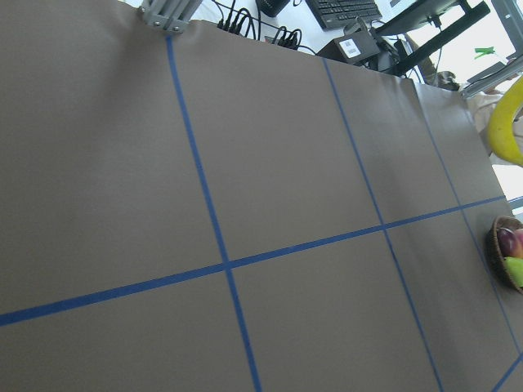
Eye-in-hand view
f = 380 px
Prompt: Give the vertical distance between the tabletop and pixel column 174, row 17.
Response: It's 0.029 m up.

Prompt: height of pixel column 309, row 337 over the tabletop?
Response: It's 0.000 m up.

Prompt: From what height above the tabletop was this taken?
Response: It's 0.419 m up.

